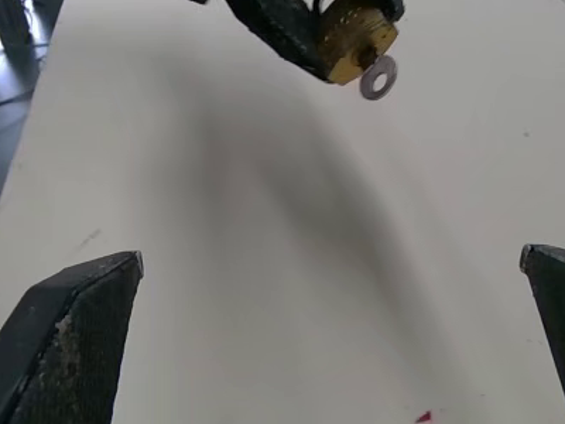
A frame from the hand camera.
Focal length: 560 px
1. Work out how far pixel (263, 168) is from the camera's viewpoint. Measure in meters.
0.28 m
2. From the camera, how far is pixel (236, 349), in meters?
0.20 m
3. Which is at less depth: pixel (394, 322) or pixel (403, 151)?
pixel (394, 322)
4. camera to pixel (536, 252) distance pls
Measure in meters.
0.10 m
